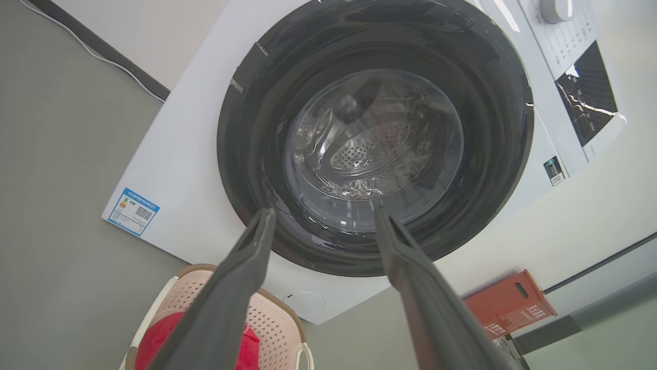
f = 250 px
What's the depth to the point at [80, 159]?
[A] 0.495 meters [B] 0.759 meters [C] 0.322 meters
[A] 0.495 meters
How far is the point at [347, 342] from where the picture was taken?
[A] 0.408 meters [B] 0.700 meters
[B] 0.700 meters
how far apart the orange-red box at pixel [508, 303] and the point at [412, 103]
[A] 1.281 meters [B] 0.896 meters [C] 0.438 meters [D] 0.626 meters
[A] 1.281 meters
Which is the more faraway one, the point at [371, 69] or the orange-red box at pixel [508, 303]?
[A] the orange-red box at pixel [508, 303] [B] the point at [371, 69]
[A] the orange-red box at pixel [508, 303]
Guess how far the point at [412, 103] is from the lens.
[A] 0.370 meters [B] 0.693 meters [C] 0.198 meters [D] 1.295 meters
[A] 0.370 meters
